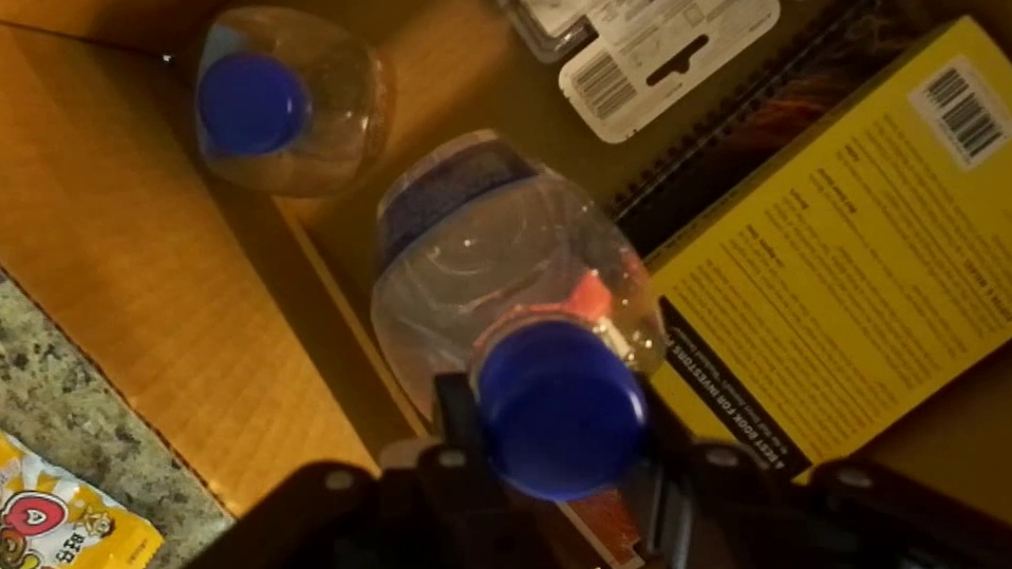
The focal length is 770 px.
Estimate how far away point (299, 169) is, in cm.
26.6
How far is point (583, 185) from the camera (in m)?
0.40
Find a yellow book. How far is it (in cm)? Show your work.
Pixel: (882, 255)
Opposite edges: (779, 157), (953, 377)
Span in pixels = sqrt((953 - 779)^2 + (377 - 157)^2) = 280 px
True span: about 14.0 cm
Distance = focal length * true span / span in pixels = 770 * 14.0 / 280 = 38.5 cm
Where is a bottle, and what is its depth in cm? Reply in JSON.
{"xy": [296, 87], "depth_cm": 22.6}
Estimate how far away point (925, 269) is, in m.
0.37
